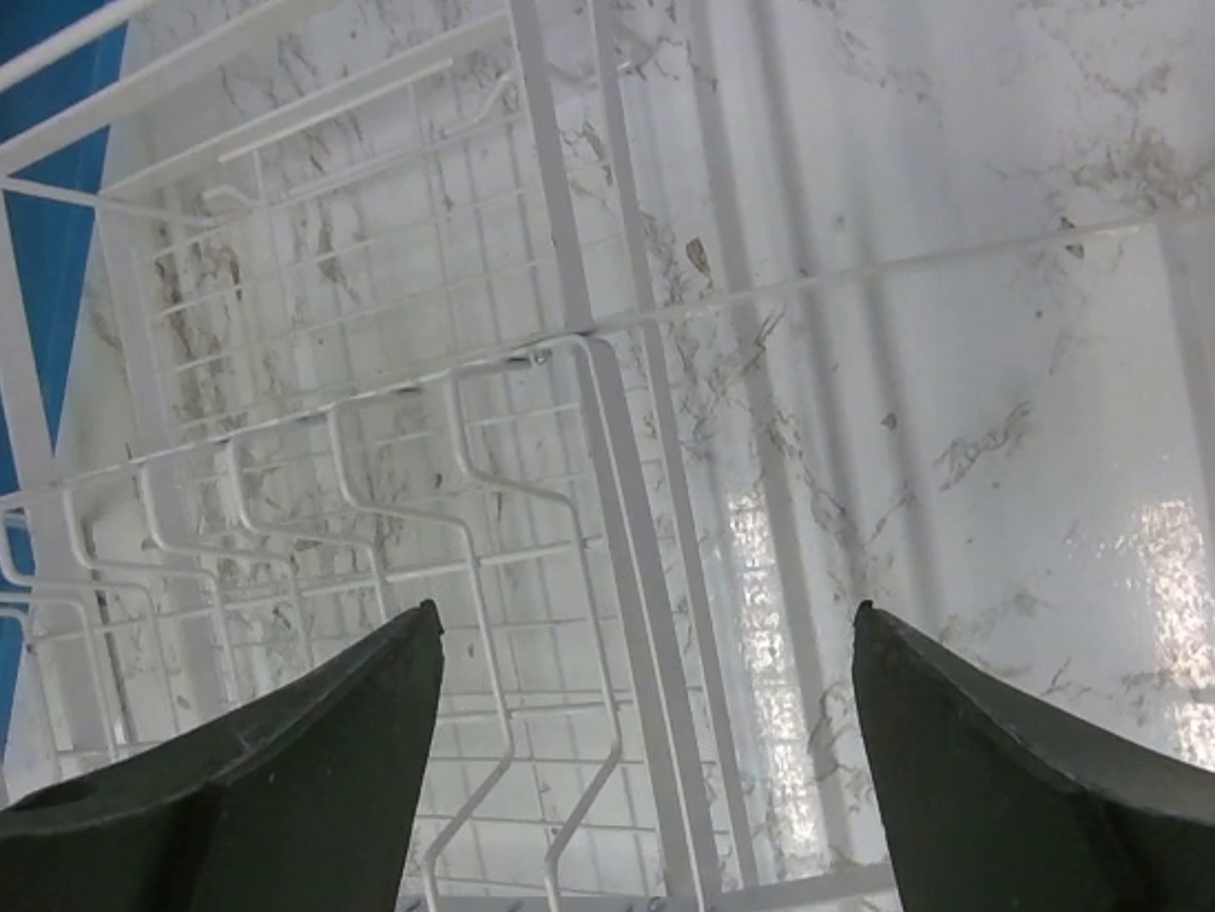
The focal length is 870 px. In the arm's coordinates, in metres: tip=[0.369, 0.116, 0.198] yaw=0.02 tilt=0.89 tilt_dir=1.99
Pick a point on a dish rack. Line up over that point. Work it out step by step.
Dish rack: pixel (607, 516)
Where the gripper would land: (866, 532)
Error right in the image ≈ -0.046 m
Error up in the image ≈ 0.013 m
Image right, in the arm's axes = (cos(yaw), sin(yaw)) = (cos(0.02), sin(0.02)) = (1.000, 0.020)
Image up, in the arm's axes = (-sin(yaw), cos(yaw)) = (-0.020, 1.000)
Move = error right * image right + error up * image up = -0.046 * (1.000, 0.020) + 0.013 * (-0.020, 1.000) = (-0.046, 0.012) m
Target = tip + move = (0.369, 0.116) + (-0.046, 0.012) = (0.323, 0.128) m
Distance to move = sqrt((-0.046)^2 + 0.012^2) = 0.048 m
Already lined up (within 0.02 m)? 0.048 >= 0.02, so no
